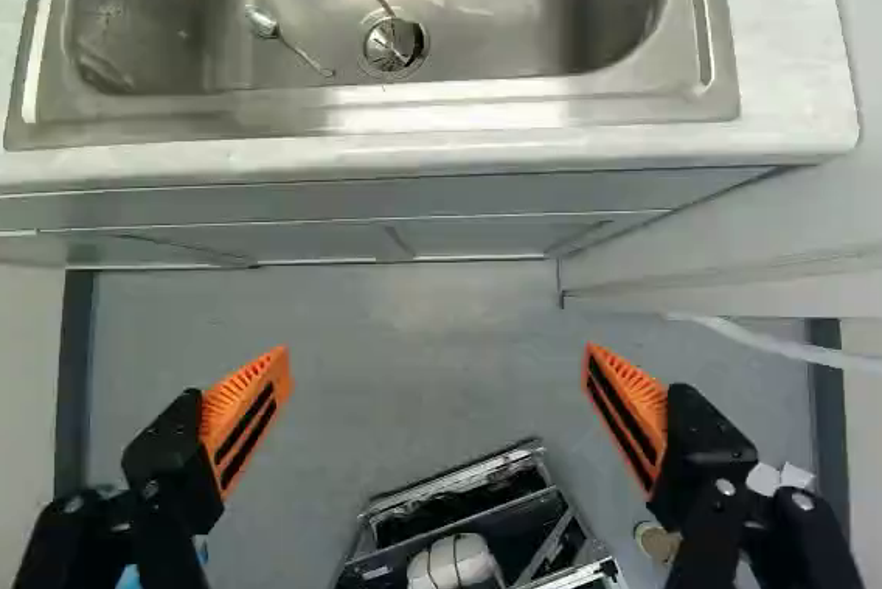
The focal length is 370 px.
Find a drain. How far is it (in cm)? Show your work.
Location: (396, 42)
Edges: (363, 44), (428, 48)
Apparent size = sqrt((428 - 363)**2 + (48 - 44)**2) = 65 px
True size ~ 9.8 cm
Depth = focal length * true size / apparent size = 370 * 9.8 / 65 = 55.8 cm
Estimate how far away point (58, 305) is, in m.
1.187
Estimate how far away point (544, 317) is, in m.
1.168
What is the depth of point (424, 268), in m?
1.199
